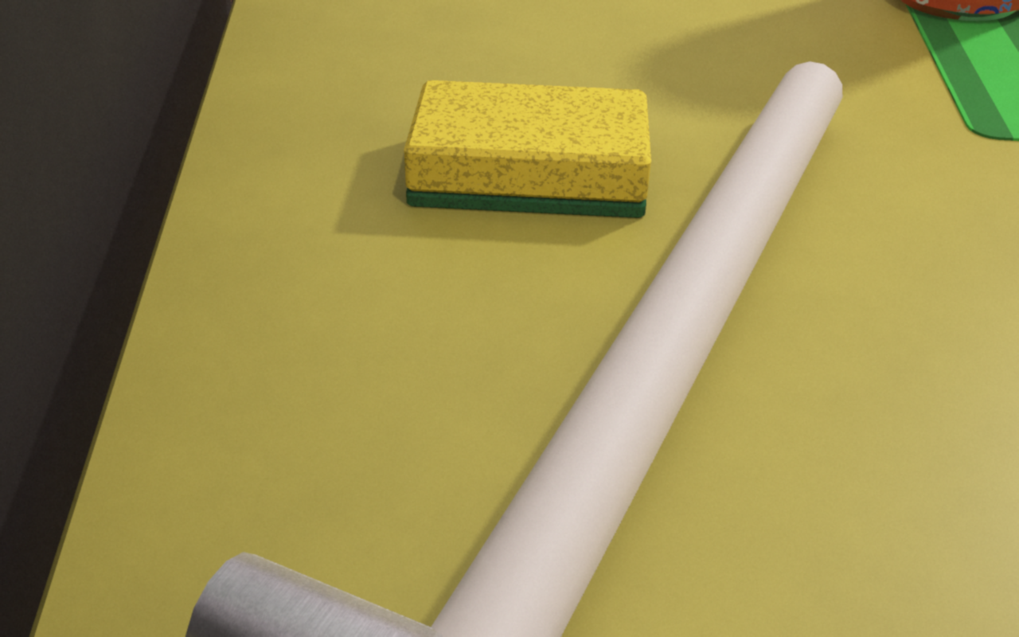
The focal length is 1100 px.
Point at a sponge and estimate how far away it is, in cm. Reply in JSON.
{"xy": [529, 149], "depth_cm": 38.0}
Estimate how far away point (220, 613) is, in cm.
22.4
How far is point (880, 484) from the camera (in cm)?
29.0
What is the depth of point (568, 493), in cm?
25.1
